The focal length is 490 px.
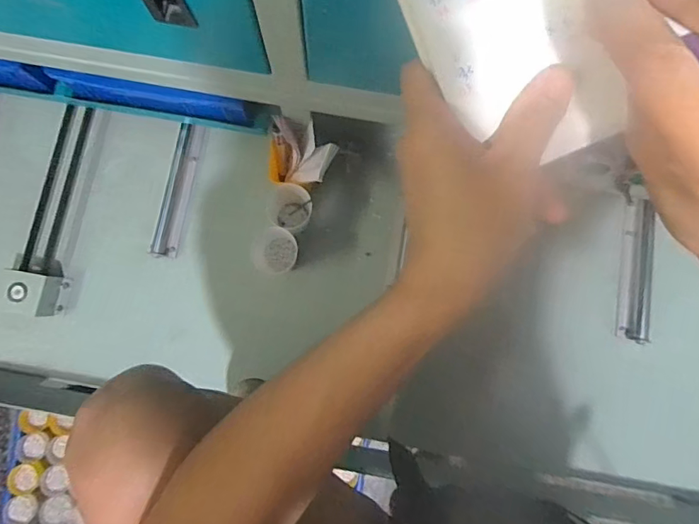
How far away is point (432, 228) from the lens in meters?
0.231

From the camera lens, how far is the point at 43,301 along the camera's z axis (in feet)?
2.320

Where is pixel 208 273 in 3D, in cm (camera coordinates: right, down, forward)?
(-21.9, 1.5, 75.9)

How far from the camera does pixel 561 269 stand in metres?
0.731

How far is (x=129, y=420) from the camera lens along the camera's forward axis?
311 mm

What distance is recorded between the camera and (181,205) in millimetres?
748

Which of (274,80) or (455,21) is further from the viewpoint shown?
(274,80)

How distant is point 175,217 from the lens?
2.441 ft

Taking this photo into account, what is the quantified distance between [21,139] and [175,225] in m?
0.339

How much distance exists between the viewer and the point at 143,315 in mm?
733

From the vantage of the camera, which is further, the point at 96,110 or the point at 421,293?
the point at 96,110

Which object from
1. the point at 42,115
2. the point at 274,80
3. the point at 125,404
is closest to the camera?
the point at 125,404

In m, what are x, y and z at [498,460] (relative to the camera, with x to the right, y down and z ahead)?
(0.207, 0.275, 0.745)

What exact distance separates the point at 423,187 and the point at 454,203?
0.016m

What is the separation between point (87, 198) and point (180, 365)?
0.301 m

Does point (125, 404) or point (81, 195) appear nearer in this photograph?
point (125, 404)

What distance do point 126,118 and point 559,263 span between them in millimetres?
700

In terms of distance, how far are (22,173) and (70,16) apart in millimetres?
339

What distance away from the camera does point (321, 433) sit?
0.816ft

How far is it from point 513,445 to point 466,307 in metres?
0.590

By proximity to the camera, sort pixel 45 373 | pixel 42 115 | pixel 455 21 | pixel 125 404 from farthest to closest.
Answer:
1. pixel 42 115
2. pixel 45 373
3. pixel 125 404
4. pixel 455 21

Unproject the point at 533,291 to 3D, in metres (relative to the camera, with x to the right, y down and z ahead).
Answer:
(0.265, 0.040, 0.743)

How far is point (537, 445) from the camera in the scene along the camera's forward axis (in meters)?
0.740
